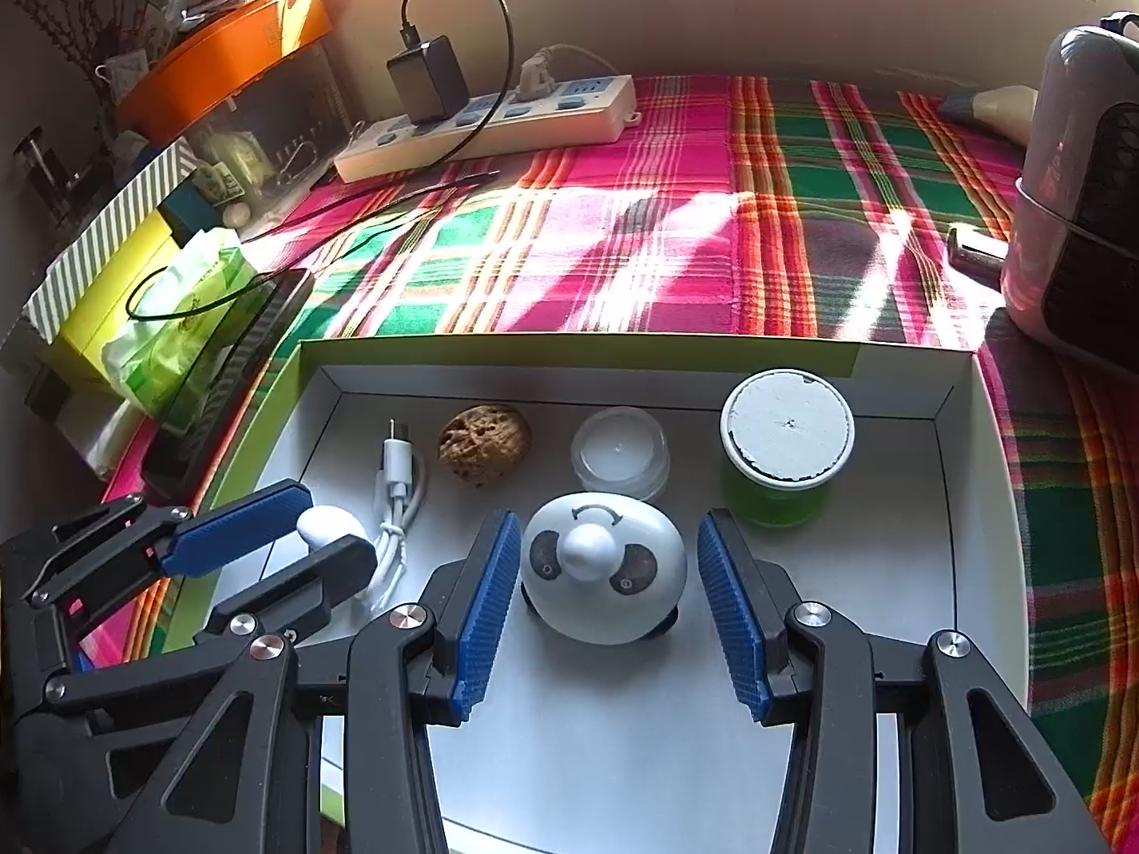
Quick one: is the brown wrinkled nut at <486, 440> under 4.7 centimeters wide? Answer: Yes
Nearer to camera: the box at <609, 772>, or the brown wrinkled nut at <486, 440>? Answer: The box, I think.
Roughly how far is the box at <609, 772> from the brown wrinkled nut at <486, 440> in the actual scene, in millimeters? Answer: Straight line: 99 millimeters.
